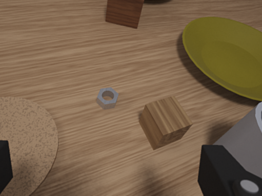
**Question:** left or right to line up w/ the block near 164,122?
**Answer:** right

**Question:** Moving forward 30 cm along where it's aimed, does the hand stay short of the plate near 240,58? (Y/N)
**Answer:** N

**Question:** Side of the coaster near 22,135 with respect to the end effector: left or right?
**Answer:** left

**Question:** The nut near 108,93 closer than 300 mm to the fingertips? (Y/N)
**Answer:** Y

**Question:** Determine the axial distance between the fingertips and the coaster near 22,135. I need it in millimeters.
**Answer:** 81 mm

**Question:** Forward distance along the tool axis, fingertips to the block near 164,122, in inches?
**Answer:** 3.4 in

